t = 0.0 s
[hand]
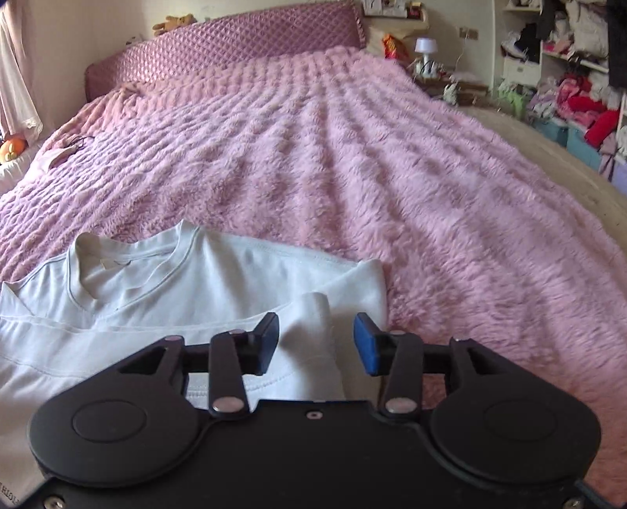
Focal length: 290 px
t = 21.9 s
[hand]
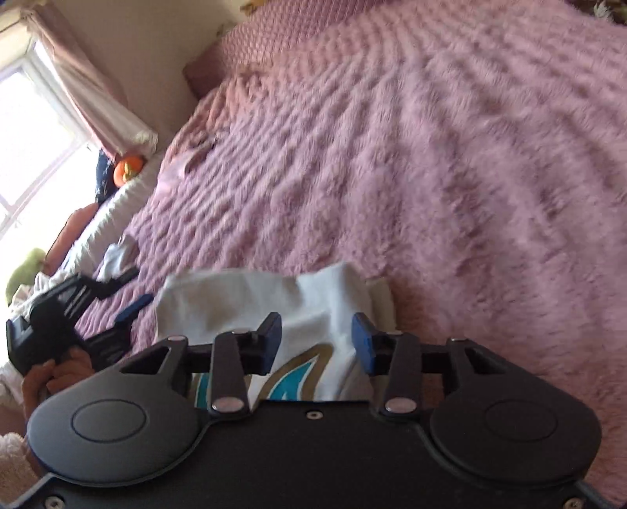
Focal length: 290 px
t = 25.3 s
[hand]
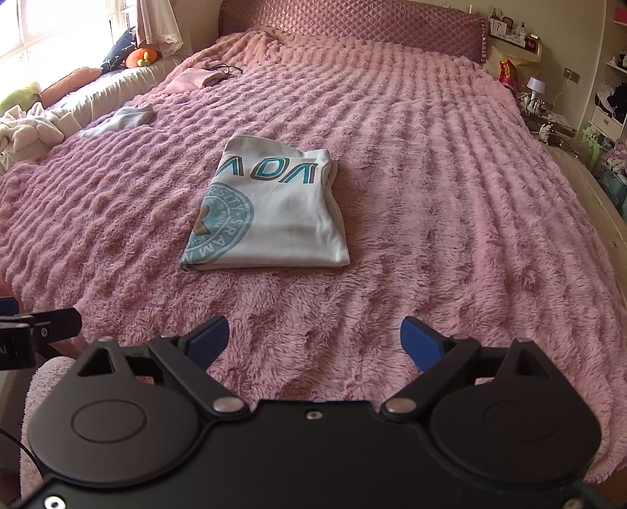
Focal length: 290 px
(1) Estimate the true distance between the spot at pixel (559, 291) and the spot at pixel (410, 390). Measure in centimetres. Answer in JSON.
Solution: {"value_cm": 49}
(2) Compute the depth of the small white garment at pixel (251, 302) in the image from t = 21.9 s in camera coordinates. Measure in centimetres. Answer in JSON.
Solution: {"value_cm": 24}
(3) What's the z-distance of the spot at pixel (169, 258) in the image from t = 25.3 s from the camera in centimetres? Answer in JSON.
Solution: {"value_cm": 44}
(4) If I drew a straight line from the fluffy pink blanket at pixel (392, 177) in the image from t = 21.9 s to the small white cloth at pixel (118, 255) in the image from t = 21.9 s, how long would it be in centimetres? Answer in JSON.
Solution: {"value_cm": 82}
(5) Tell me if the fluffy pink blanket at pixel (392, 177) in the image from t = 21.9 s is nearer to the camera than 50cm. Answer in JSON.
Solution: {"value": true}
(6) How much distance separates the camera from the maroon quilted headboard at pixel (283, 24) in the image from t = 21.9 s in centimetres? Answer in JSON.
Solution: {"value_cm": 133}
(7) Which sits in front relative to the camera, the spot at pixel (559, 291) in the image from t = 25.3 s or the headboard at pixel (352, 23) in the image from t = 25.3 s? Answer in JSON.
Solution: {"value": "spot at pixel (559, 291) in the image from t = 25.3 s"}
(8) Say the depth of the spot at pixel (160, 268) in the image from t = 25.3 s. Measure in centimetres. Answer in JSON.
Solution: {"value_cm": 43}
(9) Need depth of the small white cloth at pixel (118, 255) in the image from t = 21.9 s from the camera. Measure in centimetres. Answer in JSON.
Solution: {"value_cm": 74}
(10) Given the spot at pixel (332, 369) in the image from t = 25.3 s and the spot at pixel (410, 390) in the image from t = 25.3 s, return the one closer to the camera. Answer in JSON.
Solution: {"value": "spot at pixel (410, 390) in the image from t = 25.3 s"}
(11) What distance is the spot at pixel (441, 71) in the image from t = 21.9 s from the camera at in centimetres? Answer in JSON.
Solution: {"value_cm": 42}
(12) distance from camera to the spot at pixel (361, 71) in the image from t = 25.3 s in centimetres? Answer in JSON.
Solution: {"value_cm": 132}
